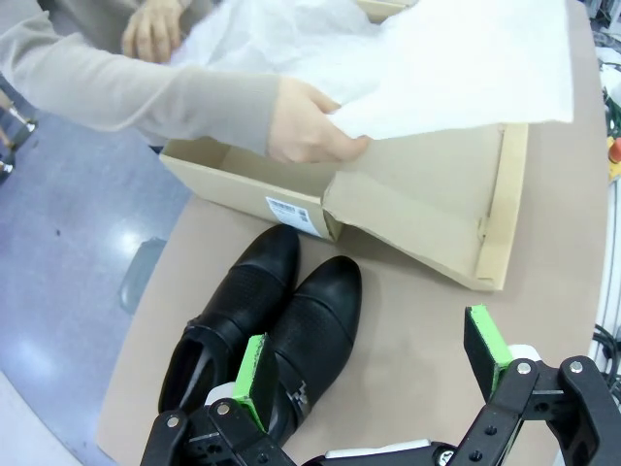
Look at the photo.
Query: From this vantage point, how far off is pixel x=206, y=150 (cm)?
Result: 46.3 cm
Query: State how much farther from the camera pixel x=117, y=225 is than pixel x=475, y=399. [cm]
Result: 130.6 cm
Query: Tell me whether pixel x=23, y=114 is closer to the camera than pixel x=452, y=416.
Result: no
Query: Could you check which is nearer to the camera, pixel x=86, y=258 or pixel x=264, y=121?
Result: pixel x=264, y=121
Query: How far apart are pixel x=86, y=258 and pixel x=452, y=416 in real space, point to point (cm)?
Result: 189.7 cm
